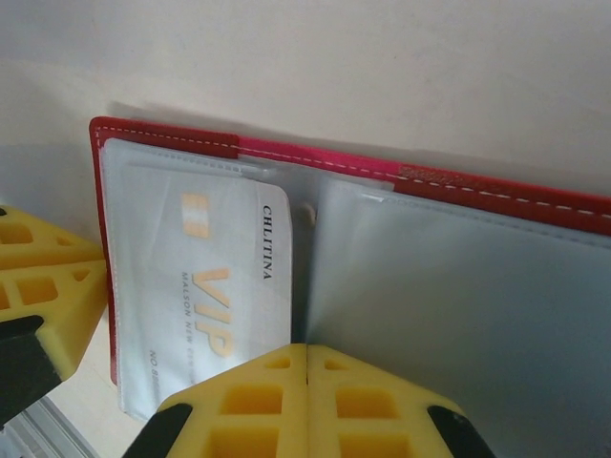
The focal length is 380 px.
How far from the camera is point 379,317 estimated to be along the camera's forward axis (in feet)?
0.286

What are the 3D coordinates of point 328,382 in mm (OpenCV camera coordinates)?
(5, 29, 71)

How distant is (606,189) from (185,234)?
93 mm

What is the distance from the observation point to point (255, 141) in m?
0.095

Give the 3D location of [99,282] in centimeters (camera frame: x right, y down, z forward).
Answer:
(-7.2, 1.9, 13.2)

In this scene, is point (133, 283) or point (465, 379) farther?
point (133, 283)

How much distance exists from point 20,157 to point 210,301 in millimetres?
126

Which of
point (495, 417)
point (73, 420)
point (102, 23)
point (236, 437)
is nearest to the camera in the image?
point (236, 437)

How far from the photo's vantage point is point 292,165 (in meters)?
0.090

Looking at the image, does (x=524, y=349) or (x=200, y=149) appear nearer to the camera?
(x=524, y=349)

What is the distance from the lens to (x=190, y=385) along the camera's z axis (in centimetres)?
11.7

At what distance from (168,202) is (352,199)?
5.3 centimetres

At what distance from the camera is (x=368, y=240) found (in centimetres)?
8.3

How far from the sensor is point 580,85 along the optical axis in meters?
0.062

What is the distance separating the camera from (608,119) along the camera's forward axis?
0.200 ft

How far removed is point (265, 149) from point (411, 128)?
0.116 feet

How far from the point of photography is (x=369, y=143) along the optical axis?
8.2 cm
